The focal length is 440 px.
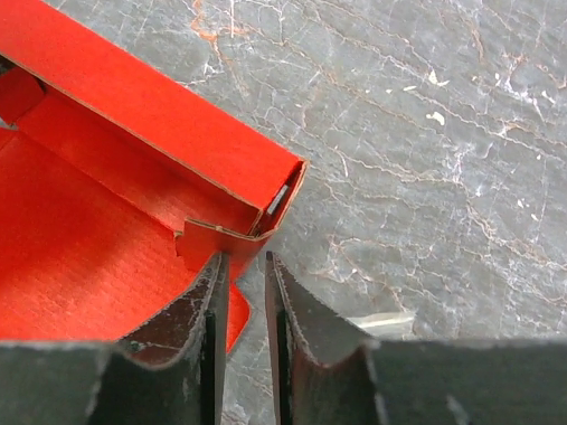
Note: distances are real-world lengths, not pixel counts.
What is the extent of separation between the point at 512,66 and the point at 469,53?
1.13 inches

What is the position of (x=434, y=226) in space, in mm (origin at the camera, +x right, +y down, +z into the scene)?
(78, 7, 231)

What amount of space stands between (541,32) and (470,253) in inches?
6.15

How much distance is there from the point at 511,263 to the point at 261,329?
137 millimetres

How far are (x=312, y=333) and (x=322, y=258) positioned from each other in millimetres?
131

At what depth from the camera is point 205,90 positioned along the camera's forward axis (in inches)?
8.71

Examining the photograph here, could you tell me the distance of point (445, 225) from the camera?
0.233 m

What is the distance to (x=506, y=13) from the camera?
280 millimetres

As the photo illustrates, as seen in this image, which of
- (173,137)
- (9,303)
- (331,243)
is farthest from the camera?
(331,243)

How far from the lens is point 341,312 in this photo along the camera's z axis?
0.209m

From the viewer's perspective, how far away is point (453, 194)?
0.784 ft

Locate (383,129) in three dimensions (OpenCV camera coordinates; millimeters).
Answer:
(53, -45, 239)

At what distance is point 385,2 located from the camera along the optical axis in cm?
26.1

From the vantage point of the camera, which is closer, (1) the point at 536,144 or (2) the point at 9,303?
(2) the point at 9,303

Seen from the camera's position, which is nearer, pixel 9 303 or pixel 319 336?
pixel 319 336

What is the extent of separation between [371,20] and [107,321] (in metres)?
0.215

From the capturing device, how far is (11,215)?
180mm

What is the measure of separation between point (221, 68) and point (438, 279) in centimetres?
15.4

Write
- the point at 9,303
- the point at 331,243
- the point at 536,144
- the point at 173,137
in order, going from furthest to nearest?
the point at 536,144, the point at 331,243, the point at 9,303, the point at 173,137

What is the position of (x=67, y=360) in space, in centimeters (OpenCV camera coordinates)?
(-1.7, 1.2, 3.3)

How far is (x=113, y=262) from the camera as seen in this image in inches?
7.30

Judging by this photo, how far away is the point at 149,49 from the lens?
0.721ft

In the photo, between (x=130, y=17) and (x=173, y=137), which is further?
(x=130, y=17)
